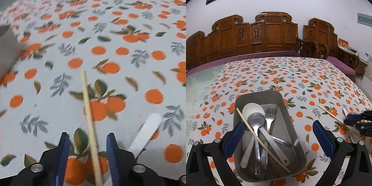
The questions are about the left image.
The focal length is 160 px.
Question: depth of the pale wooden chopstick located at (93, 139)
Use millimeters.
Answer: The pale wooden chopstick located at (93, 139) has a depth from the camera of 149 mm.

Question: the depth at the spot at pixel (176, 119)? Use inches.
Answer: From the viewpoint of this photo, the spot at pixel (176, 119) is 5.9 in away.

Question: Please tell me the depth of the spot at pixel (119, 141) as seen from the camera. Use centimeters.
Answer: In camera coordinates, the spot at pixel (119, 141) has a depth of 14.7 cm.

